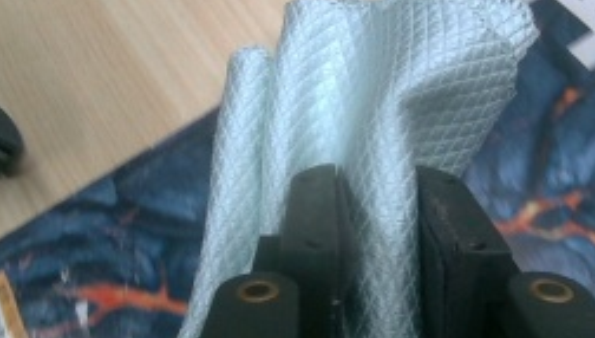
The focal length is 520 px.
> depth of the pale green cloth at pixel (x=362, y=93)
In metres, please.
about 0.097 m
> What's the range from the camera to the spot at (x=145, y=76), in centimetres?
about 15.0 cm
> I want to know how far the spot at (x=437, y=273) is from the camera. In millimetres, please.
about 73 mm
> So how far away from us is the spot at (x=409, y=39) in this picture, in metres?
about 0.093 m
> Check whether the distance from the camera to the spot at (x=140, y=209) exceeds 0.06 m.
yes
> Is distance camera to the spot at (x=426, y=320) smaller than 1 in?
no
